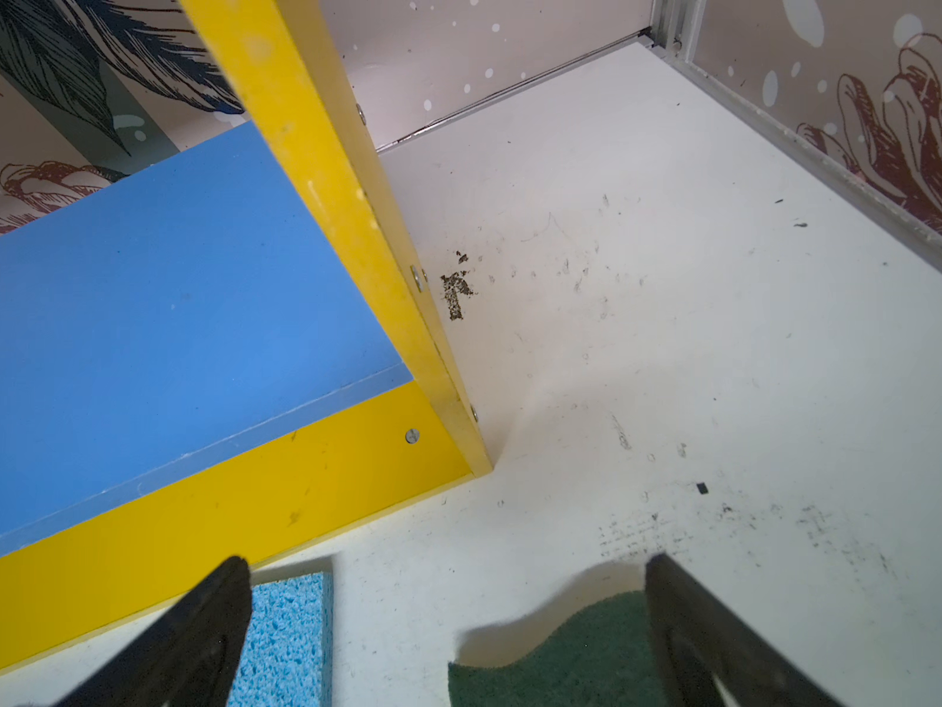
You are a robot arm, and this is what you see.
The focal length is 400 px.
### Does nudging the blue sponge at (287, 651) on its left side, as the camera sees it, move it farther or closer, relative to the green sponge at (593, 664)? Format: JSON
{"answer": "closer"}

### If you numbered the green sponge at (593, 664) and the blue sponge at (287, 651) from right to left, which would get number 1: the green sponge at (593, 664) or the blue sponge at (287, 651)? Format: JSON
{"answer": "the green sponge"}

